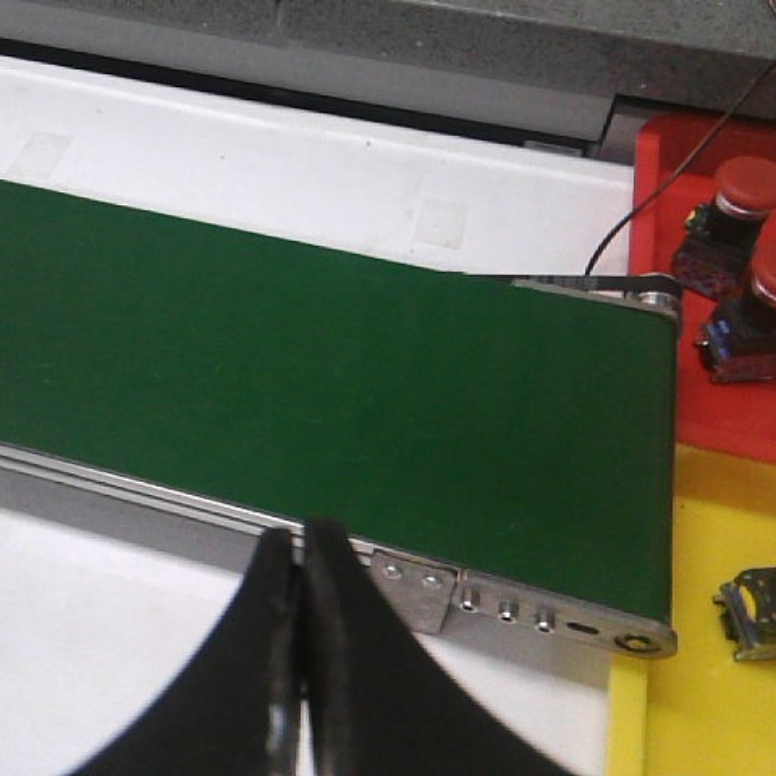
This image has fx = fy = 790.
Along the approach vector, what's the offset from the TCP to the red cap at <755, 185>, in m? 0.322m
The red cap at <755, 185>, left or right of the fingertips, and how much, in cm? Right by 23.0cm
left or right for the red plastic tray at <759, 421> Right
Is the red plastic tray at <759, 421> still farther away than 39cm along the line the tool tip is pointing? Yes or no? No
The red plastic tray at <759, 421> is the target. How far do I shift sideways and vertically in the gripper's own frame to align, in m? Right by 0.235m; down by 0.100m
